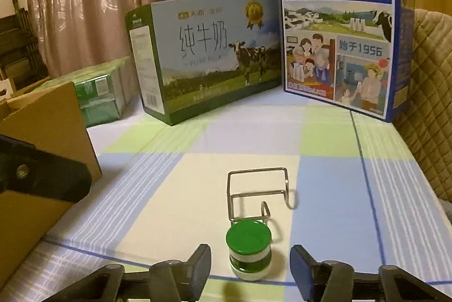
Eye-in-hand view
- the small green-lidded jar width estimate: 2.7cm
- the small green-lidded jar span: 4.4cm
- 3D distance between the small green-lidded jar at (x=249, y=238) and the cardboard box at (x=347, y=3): 37.7cm
